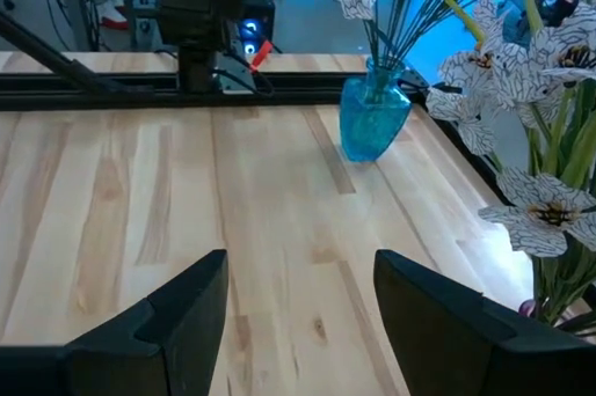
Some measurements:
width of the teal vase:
3.3 in
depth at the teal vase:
17.4 in
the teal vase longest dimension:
4.7 in
